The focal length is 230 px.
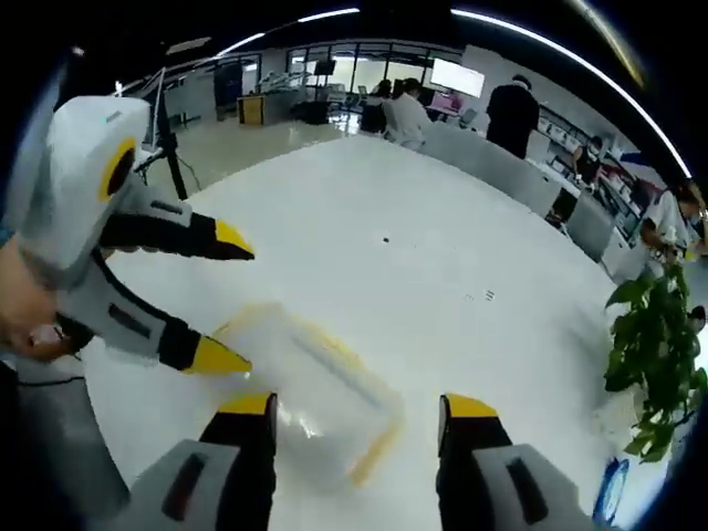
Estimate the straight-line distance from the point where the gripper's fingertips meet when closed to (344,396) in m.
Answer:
0.130

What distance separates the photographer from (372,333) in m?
0.291

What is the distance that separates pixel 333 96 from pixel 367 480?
217.85 inches

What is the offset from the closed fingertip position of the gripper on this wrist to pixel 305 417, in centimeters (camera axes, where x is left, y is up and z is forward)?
(6.4, -8.6, 8.9)

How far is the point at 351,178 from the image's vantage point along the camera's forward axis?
564 mm

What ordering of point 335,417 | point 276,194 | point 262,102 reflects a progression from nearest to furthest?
point 335,417, point 276,194, point 262,102

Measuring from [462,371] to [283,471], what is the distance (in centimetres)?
24.5

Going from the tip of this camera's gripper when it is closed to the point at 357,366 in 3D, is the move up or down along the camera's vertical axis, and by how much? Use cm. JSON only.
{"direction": "down", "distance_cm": 4.0}

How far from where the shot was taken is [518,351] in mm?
288

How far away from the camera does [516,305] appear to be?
1.136ft

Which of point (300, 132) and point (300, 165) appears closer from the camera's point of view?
point (300, 165)

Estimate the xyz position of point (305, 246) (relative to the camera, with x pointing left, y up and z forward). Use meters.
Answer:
(0.083, 0.065, 0.380)

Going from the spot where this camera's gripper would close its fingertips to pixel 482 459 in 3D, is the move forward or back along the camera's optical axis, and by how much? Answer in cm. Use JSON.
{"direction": "back", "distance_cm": 8.0}

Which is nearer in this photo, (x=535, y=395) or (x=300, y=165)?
(x=535, y=395)

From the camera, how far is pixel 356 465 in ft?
0.616

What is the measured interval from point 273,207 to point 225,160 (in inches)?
119.14

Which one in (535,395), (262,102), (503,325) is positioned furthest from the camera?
(262,102)

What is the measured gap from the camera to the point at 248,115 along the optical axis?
139.26 inches

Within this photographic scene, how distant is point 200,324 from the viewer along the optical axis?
0.872ft

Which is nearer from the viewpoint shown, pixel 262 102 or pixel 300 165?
pixel 300 165

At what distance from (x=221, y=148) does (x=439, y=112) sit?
10.597ft

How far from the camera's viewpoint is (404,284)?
1.142ft

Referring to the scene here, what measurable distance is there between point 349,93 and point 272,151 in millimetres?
2634

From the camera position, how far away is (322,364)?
0.848 ft

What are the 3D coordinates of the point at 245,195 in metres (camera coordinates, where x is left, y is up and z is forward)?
(0.260, 0.212, 0.476)

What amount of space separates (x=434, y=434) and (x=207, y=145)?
472.1cm

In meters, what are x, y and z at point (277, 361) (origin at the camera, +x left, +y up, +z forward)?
(0.092, -0.090, 0.254)
